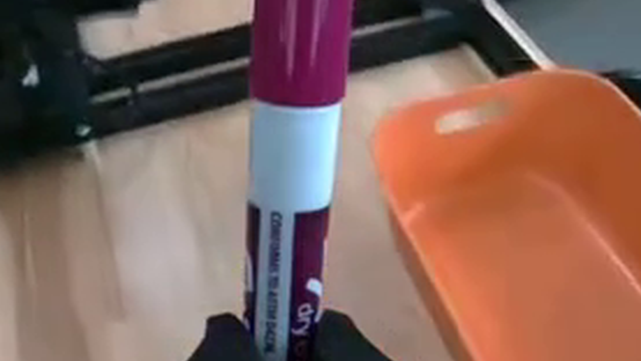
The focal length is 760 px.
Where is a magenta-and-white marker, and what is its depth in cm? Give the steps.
Location: (304, 12)
Edges: (247, 213), (328, 219)
Apparent size = √((328 - 247)² + (219 - 213)²) = 81 px
Actual size ≈ 1.0 cm
Distance from the camera = focal length · actual size / apparent size = 760 · 1.0 / 81 = 9.4 cm
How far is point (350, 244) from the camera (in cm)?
47.7
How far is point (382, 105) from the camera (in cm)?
56.0
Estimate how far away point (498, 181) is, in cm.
48.4
